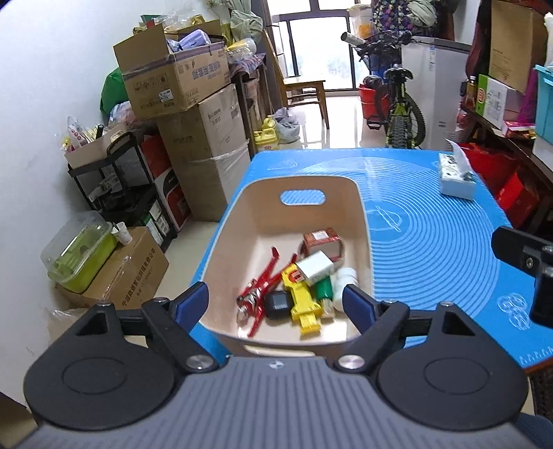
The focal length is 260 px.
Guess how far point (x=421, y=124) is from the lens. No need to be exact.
1372 mm

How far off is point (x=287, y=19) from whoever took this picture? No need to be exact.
2336 mm

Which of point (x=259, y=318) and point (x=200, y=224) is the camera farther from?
Point (x=200, y=224)

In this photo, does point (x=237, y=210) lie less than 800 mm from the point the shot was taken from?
Yep

